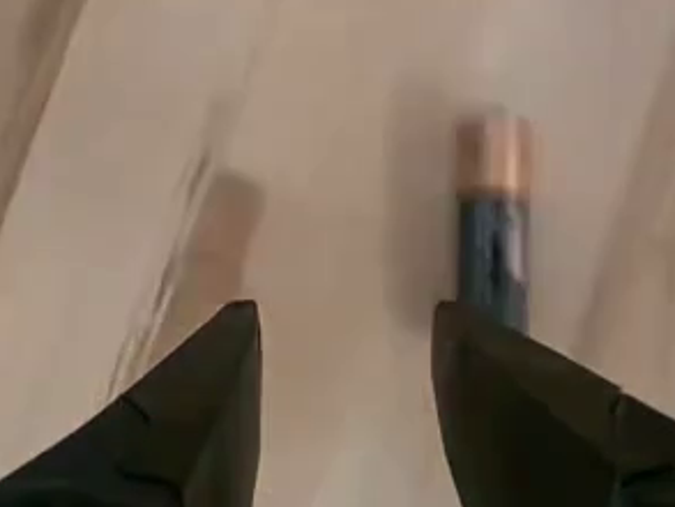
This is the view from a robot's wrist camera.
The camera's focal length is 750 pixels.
Q: Which is further off, the point at 330,475 or the point at 176,422?
A: the point at 330,475
Q: camera to the point at 351,250 distance pls
A rough figure will do.
A: 16 cm
Q: What distance is the point at 8,134 from the camera at? A rough figure will do.
A: 17 cm
Q: Camera distance of the point at 636,118? A rough figure will do.
A: 15 cm
Q: dist the point at 351,250 to the point at 8,134? A rough figure will do.
A: 8 cm
Q: What's the depth to the point at 588,226? A rough figure will do.
A: 15 cm
